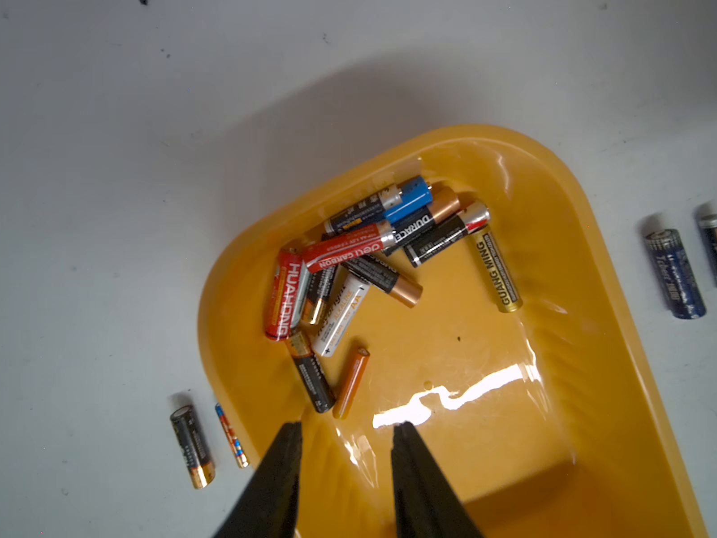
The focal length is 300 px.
the surface at 352,220 range from camera: 0.156 m
estimated depth of the yellow storage box at 527,373: 0.187 m
more distant: the surface at 576,520 or the surface at 590,21: The surface at 576,520
the orange battery at 351,383 depth from viewpoint: 0.182 m
the yellow storage box at 527,373 to the orange battery at 351,383 straight line: 0.107 m
the surface at 423,249 / the surface at 161,339 distance: 0.176 m
the surface at 615,450 depth: 0.155 m
depth at the surface at 161,339: 0.195 m
